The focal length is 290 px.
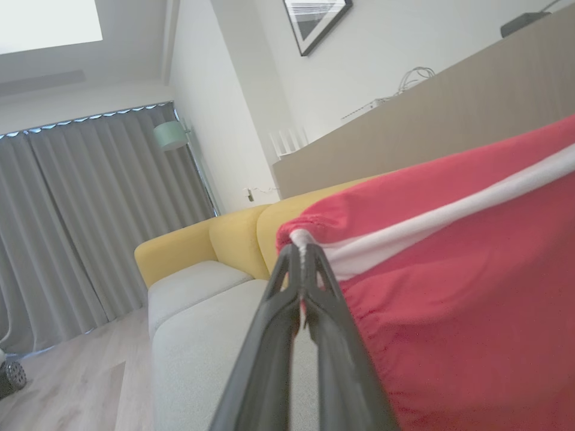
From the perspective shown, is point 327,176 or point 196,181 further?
point 196,181

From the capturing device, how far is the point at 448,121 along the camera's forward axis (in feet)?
2.571

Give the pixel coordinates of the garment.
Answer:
(486,270)

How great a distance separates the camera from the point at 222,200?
10.360 ft

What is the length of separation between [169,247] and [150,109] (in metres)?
1.807

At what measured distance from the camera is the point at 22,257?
2.834 metres

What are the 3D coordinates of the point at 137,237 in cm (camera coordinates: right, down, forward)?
(-164.9, 24.0, 326.6)

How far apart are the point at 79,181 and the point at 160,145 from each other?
88.5cm

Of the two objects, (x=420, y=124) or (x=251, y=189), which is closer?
(x=420, y=124)

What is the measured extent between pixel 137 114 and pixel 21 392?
2.700 metres

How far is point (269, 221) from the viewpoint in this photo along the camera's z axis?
1371 mm

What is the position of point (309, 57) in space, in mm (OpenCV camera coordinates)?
(121, -891, 1613)

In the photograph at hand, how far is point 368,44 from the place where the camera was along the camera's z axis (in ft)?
4.063

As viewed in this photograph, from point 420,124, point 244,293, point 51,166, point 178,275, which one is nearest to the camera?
point 420,124

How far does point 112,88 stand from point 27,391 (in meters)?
2.761

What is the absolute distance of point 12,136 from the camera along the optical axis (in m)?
2.816

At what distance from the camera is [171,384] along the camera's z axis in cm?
77.5

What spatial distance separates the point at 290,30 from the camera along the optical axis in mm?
1639
